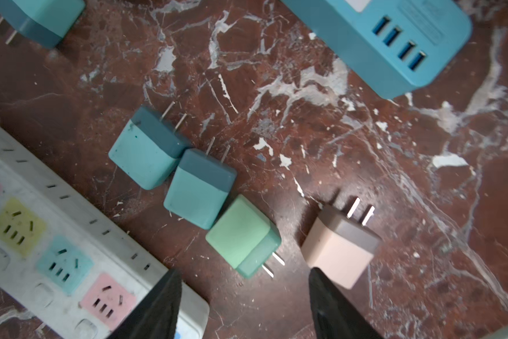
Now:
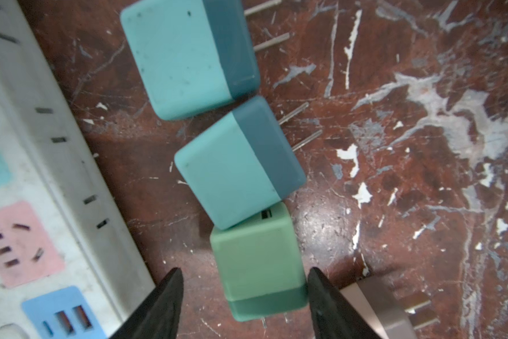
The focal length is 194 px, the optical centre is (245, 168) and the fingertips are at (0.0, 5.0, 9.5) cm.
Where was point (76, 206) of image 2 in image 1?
[128, 261]
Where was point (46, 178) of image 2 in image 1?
[108, 254]
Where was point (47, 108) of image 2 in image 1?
[94, 219]
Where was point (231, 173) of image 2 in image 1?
[194, 195]
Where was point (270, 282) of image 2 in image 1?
[250, 241]
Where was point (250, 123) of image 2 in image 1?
[189, 165]
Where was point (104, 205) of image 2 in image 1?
[144, 256]
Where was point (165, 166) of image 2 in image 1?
[167, 214]
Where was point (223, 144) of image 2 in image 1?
[181, 183]
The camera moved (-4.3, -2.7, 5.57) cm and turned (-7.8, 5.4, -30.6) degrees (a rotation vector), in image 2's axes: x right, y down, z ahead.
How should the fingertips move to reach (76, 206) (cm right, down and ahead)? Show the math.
In image 1: (128, 261)
Lens distortion: small, but non-square pixels can throw off triangulation
Estimated depth: about 8.9 cm
Right of the camera = (x - centre x) * depth / focal length = (76 - 245) * 8.9 / 194 = -7.8 cm
Down from the camera = (y - centre y) * depth / focal length = (206 - 168) * 8.9 / 194 = 1.7 cm
Offset = (right, down, depth) - fingertips = (-7.8, 1.7, 8.9) - (0.0, 5.0, 9.5) = (-7.8, -3.3, -0.6) cm
Between the fingers? no
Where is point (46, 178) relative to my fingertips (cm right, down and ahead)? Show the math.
In image 1: (108, 254)
Lens distortion: small, but non-square pixels can throw off triangulation
Estimated depth: about 8.2 cm
Right of the camera = (x - centre x) * depth / focal length = (46 - 245) * 8.2 / 194 = -8.4 cm
Down from the camera = (y - centre y) * depth / focal length = (178 - 168) * 8.2 / 194 = 0.4 cm
Offset = (right, down, depth) - fingertips = (-8.4, 0.4, 8.2) - (0.0, 5.0, 9.5) = (-8.4, -4.6, -1.3) cm
Between the fingers? no
